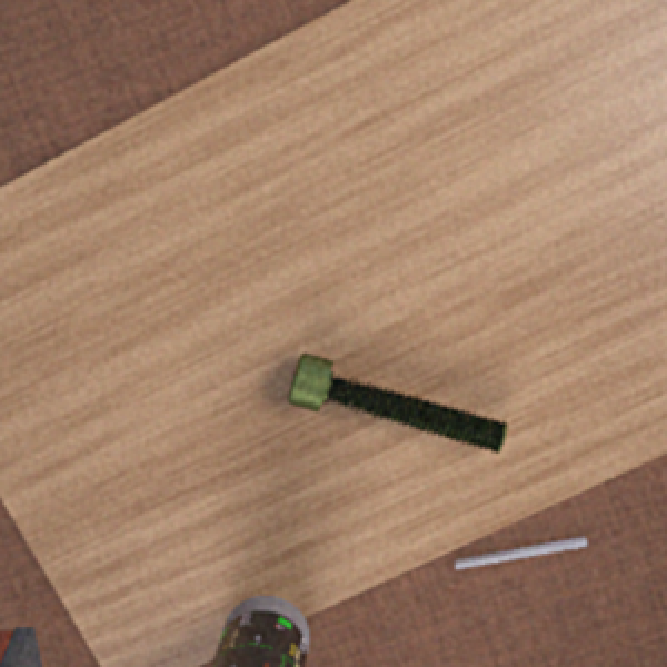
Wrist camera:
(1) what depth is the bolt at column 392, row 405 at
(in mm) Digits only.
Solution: 419
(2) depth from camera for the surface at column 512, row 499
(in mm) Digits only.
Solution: 444
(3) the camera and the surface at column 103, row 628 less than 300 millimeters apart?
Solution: no
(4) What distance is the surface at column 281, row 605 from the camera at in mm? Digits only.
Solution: 453
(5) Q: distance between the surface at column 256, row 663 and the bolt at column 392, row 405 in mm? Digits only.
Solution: 125
